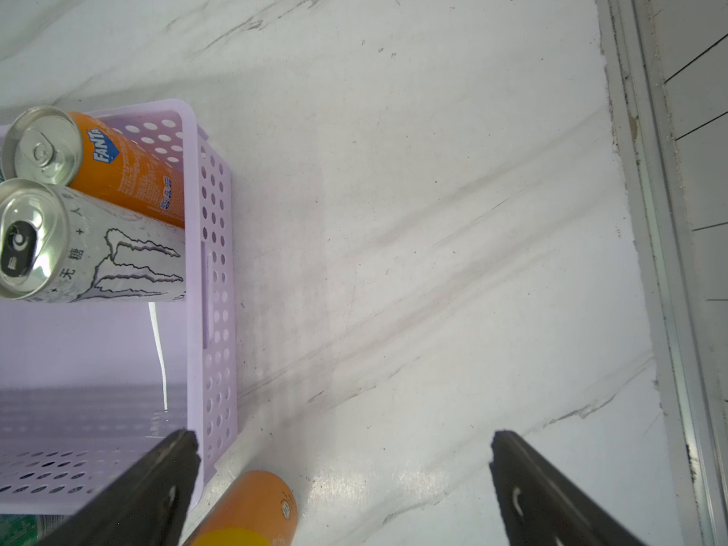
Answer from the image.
How close are the fingertips to the slim can located at column 57, row 245, distance-wise?
=> ~0.157 metres.
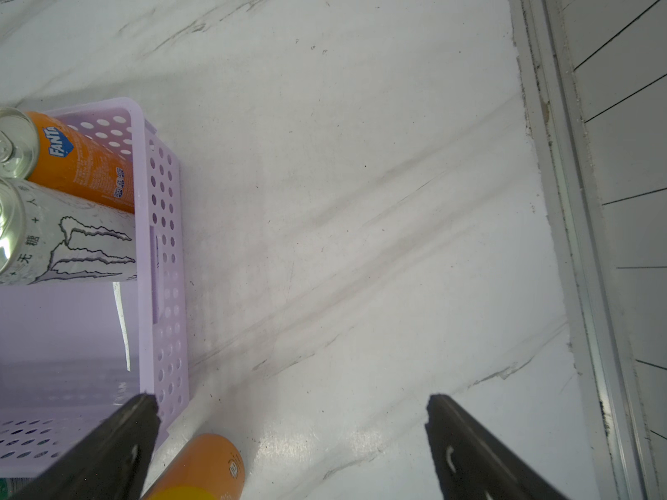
How close are the fingertips to the basket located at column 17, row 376, distance-wise?
=> ~0.360 metres.
